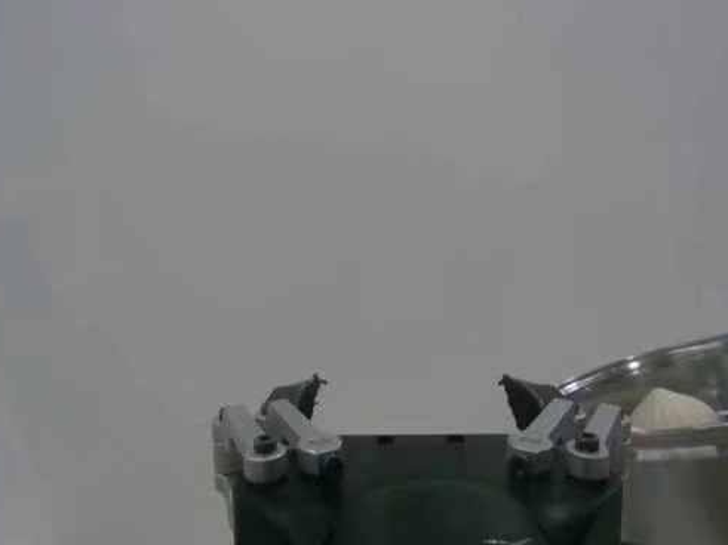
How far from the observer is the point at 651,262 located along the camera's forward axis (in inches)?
28.64

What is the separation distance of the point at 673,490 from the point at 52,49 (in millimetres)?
897

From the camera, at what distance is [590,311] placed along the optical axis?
71.7cm

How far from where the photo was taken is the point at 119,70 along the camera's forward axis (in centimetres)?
72.8

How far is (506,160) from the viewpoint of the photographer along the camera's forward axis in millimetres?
738

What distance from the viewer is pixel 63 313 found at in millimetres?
704

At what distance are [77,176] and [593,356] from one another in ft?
2.61

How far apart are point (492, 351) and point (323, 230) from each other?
30.6 centimetres

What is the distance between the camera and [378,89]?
741mm

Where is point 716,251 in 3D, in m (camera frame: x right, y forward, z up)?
(0.553, 0.733, 0.034)

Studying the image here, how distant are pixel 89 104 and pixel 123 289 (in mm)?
275

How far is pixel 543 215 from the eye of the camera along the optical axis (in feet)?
2.40

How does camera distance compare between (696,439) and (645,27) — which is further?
(645,27)

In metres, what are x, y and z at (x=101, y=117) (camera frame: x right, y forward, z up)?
(-0.380, 0.723, 0.225)

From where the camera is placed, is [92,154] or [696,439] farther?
[92,154]

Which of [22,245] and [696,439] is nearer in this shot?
[696,439]

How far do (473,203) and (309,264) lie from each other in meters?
0.26

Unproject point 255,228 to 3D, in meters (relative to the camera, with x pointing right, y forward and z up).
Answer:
(-0.157, 0.720, 0.063)

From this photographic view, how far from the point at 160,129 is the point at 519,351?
0.62 metres

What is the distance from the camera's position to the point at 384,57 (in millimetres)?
745

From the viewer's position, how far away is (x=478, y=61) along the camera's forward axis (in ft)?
2.46
